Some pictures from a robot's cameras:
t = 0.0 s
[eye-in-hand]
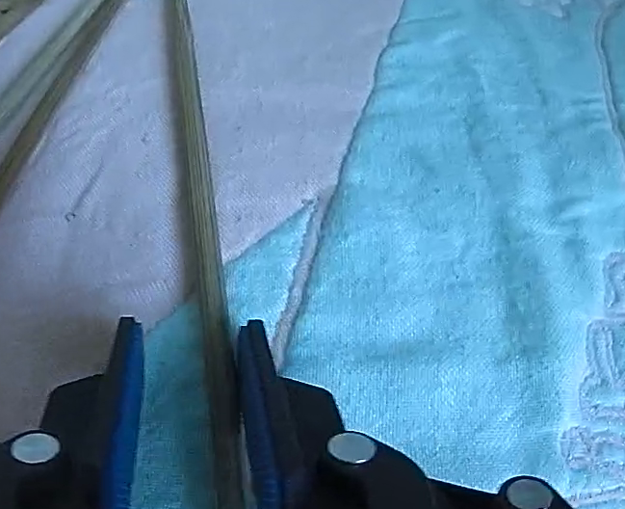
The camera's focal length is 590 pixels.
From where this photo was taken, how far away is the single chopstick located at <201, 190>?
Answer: 15.9 centimeters
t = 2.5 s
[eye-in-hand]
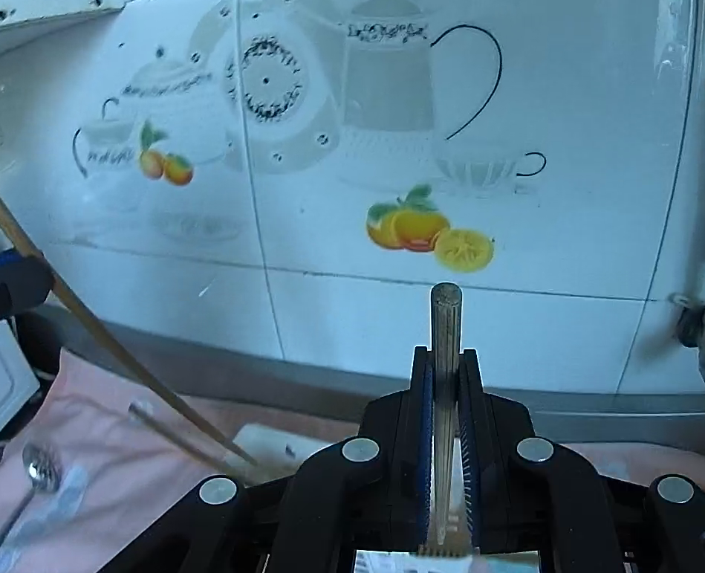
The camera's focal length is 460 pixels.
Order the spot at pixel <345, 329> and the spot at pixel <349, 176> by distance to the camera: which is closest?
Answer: The spot at pixel <349, 176>
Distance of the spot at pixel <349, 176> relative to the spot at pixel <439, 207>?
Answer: 7.3 centimeters
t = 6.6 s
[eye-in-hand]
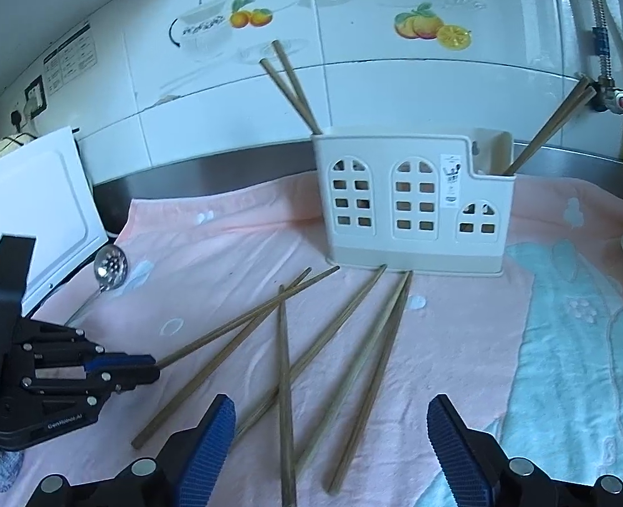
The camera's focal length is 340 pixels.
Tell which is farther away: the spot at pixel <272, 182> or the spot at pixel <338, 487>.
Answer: The spot at pixel <272, 182>
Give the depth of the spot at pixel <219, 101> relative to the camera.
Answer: 48.1 centimeters
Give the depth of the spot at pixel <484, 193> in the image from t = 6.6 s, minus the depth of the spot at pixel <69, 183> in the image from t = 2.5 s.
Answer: -15.9 centimeters
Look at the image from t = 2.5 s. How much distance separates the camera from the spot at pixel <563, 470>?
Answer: 7.2 centimeters
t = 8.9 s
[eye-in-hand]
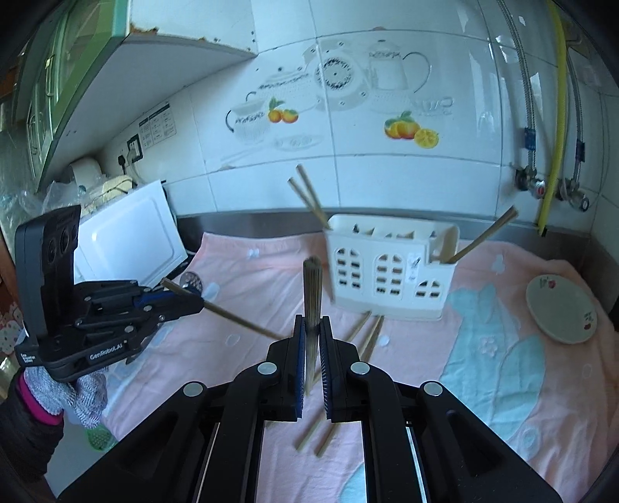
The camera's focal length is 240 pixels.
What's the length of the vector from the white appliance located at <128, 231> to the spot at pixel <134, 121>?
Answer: 41.2 centimeters
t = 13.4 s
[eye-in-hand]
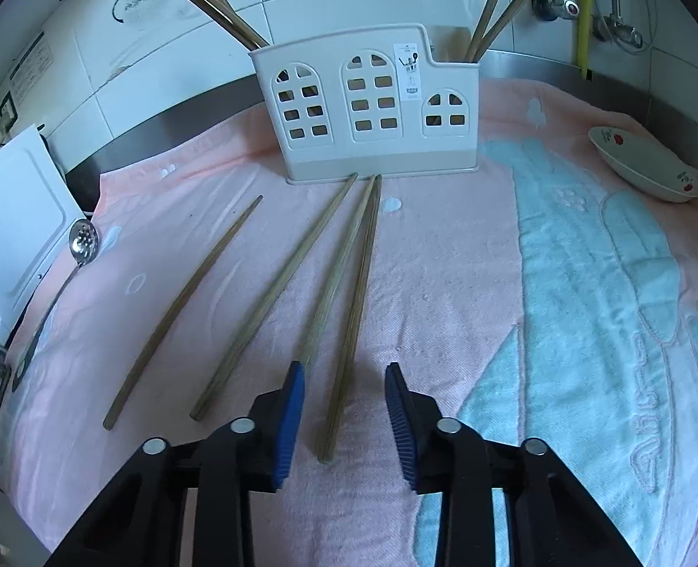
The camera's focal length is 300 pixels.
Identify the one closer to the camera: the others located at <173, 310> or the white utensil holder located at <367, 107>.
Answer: The others
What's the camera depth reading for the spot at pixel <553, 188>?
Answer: 22.5 centimeters
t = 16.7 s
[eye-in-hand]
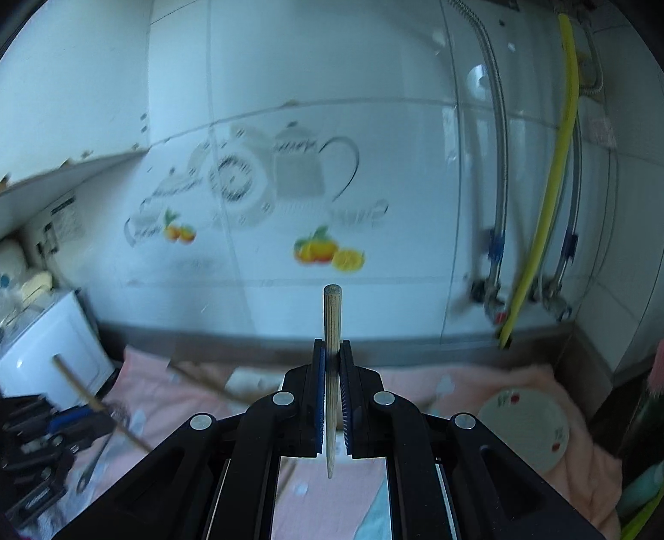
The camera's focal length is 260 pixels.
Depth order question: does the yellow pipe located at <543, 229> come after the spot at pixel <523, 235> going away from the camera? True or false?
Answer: False
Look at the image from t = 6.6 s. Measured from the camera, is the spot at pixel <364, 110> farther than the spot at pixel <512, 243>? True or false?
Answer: True
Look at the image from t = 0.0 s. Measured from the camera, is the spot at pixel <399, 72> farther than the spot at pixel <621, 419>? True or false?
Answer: True
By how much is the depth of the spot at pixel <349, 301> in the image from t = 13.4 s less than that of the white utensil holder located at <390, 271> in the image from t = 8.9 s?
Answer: 14.9 centimeters
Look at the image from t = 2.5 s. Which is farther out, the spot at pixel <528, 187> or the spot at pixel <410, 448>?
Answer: The spot at pixel <528, 187>
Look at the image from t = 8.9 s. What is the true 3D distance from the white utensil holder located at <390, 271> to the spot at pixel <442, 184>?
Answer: 21.9 centimeters
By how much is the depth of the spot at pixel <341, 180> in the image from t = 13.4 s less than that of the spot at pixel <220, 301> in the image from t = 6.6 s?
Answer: 7.4 centimeters
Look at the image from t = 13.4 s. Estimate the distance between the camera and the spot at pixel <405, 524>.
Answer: 8.8 centimeters
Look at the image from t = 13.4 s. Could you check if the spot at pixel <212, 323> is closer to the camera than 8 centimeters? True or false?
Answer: False
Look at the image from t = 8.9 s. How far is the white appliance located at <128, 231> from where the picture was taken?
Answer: 43.5 centimeters
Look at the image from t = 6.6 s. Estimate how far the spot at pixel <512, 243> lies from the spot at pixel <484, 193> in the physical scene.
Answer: 13.5 centimeters
